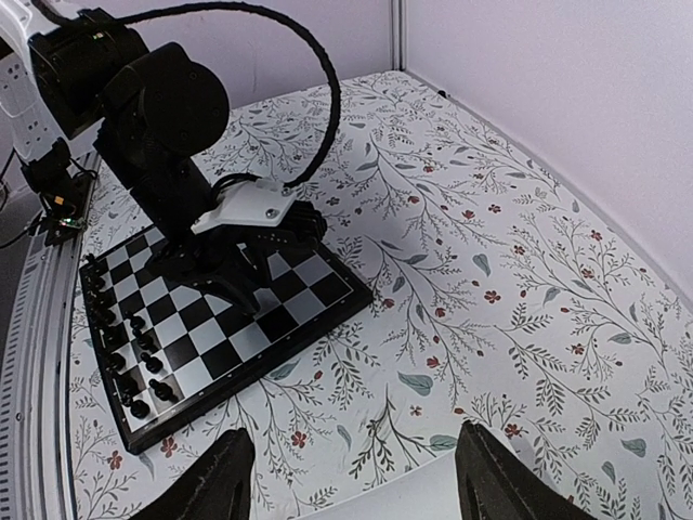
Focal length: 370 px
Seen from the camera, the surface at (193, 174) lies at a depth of 10 inches.
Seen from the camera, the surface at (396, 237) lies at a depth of 17 inches.
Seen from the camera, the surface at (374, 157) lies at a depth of 21 inches.
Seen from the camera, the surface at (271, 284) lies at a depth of 15 inches.
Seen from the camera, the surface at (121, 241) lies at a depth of 18 inches.
